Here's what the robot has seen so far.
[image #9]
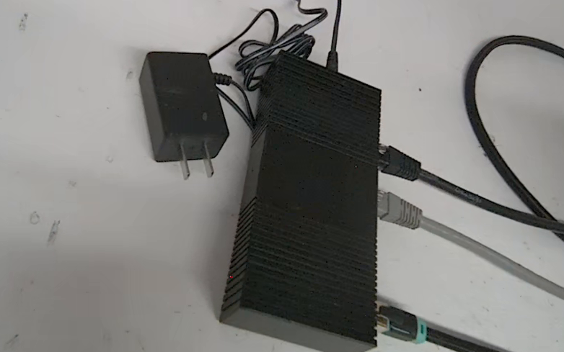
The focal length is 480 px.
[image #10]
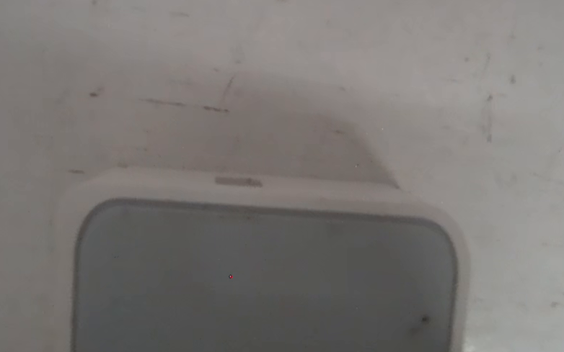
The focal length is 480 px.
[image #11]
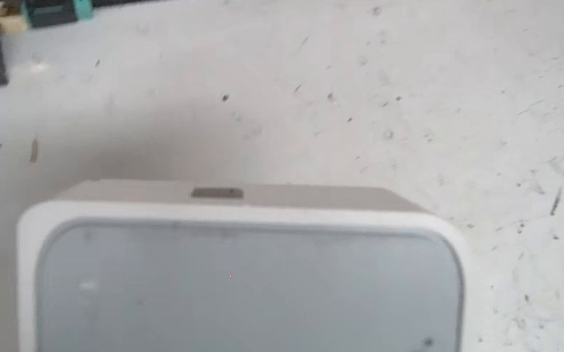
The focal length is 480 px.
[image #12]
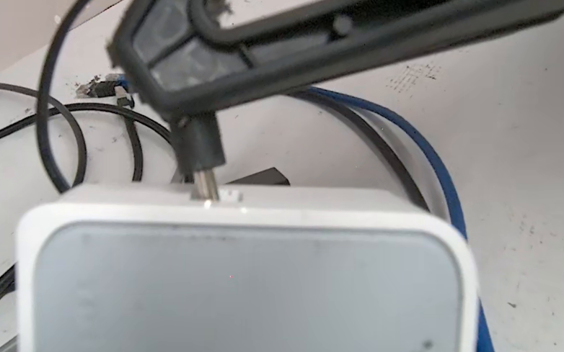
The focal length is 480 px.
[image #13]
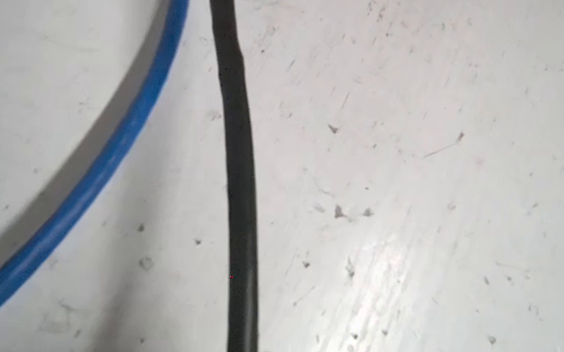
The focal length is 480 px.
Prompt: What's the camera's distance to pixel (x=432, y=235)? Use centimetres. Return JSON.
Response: {"result_cm": 16.4}

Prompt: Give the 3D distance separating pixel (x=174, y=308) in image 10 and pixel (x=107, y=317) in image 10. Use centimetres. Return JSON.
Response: {"result_cm": 1.1}

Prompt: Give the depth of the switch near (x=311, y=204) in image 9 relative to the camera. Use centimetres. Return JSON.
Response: {"result_cm": 23.9}

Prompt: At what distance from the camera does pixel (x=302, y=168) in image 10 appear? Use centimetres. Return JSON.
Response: {"result_cm": 10.2}

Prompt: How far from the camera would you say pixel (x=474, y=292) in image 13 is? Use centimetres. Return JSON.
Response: {"result_cm": 16.4}

